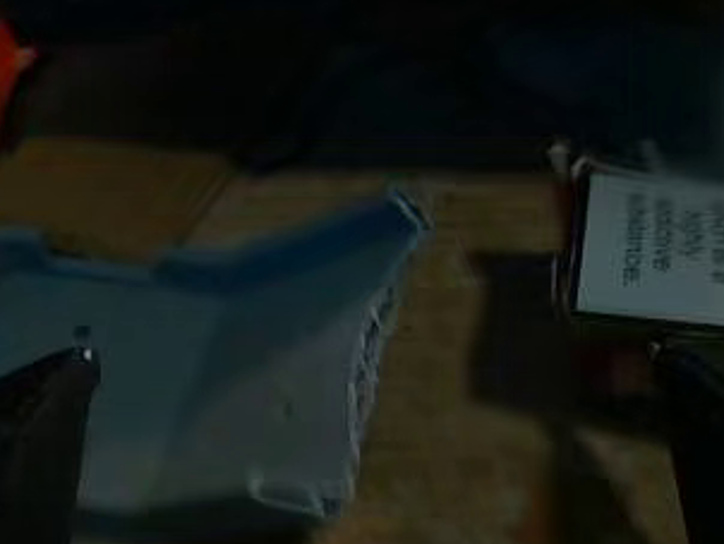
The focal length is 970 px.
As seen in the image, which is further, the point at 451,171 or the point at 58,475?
the point at 451,171

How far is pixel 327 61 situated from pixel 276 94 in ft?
0.040

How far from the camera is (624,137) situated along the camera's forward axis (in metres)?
0.165

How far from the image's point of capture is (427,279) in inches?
6.06

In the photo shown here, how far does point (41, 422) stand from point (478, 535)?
59mm

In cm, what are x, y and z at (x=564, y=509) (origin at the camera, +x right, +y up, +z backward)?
(2.5, -2.9, -12.6)

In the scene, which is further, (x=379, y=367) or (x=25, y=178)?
(x=25, y=178)

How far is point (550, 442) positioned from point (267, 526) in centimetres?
3.9

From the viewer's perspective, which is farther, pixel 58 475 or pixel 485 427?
pixel 485 427

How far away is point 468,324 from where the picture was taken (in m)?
0.146

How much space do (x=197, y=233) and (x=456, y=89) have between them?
0.055m

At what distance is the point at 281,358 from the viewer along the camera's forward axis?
0.137 m

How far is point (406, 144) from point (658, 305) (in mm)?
69

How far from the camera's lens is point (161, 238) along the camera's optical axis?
17.5 cm

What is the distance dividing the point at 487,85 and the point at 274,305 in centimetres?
6.4

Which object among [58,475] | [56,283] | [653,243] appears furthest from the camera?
[56,283]

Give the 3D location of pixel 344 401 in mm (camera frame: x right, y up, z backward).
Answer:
(-2, -16, -126)

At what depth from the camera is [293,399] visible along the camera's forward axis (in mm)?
130

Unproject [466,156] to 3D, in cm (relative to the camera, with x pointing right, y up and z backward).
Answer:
(1.8, 2.0, -17.2)

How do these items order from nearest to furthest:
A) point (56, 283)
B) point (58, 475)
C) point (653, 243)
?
point (58, 475), point (653, 243), point (56, 283)

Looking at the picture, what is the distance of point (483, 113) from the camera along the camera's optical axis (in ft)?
0.581

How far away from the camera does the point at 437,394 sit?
0.139 meters

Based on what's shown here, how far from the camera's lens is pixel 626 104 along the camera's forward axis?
0.554 ft
